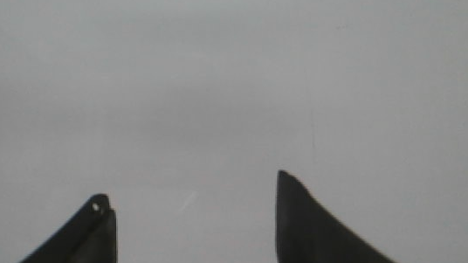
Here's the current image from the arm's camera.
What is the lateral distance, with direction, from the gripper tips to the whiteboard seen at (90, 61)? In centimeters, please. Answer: I'd say 9.0 cm to the left.
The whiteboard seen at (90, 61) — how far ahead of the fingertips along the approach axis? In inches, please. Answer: Close to 10.3 in.
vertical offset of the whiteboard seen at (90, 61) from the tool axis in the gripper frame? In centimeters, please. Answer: The gripper should go 2.5 cm down.
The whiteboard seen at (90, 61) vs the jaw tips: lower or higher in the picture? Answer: The whiteboard seen at (90, 61) is higher in the picture.
